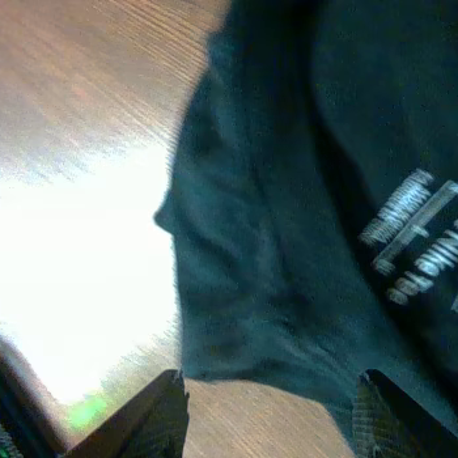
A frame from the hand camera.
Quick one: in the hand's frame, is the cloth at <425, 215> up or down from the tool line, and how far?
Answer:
Go 2.3 centimetres up.
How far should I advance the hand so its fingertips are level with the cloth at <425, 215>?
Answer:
About 4.7 centimetres, forward only.
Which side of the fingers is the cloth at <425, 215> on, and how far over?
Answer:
It comes to 4.7 centimetres to the right.
